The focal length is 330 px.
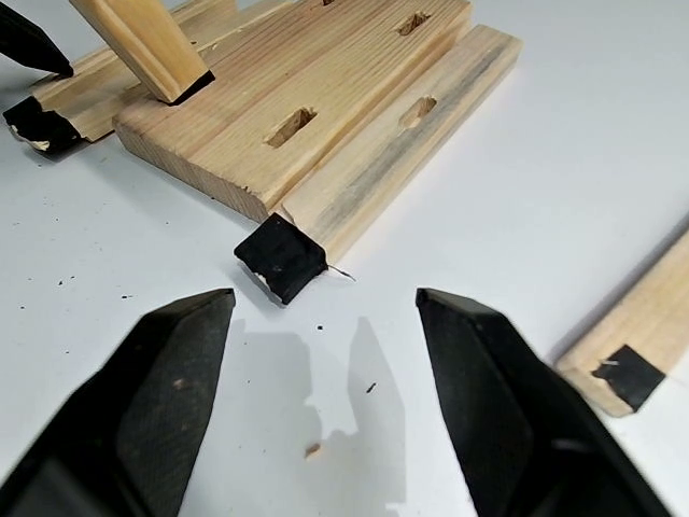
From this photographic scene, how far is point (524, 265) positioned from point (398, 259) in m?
0.05

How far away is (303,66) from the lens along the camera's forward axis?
199mm

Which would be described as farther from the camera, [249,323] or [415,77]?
[415,77]

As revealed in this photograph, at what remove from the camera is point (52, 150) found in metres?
0.21

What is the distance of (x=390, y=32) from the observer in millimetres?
207

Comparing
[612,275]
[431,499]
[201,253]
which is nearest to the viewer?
[431,499]

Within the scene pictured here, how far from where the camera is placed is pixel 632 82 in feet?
0.63

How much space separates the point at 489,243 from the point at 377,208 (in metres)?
0.05

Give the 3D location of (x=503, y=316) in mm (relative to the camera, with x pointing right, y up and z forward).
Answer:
(36, -9, 71)

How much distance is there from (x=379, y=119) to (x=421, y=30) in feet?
0.28

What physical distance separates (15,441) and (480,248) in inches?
8.28

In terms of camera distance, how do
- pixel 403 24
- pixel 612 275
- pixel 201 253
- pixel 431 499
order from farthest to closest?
pixel 403 24
pixel 201 253
pixel 612 275
pixel 431 499

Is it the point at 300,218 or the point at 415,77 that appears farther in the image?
the point at 415,77

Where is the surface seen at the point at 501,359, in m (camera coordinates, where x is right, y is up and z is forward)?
(0.030, -0.015, 0.060)

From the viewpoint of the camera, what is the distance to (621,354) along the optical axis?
0.11 metres

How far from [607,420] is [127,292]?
7.97 inches

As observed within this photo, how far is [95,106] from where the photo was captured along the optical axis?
21.3 centimetres

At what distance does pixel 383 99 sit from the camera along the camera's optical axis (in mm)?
183

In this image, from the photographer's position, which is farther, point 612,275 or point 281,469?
point 612,275

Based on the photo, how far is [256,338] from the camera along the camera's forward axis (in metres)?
0.14

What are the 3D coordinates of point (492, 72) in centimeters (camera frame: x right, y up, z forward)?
(9.1, 12.0, 19.3)

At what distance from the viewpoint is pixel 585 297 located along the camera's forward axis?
0.431 ft

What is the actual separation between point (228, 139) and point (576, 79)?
213 mm
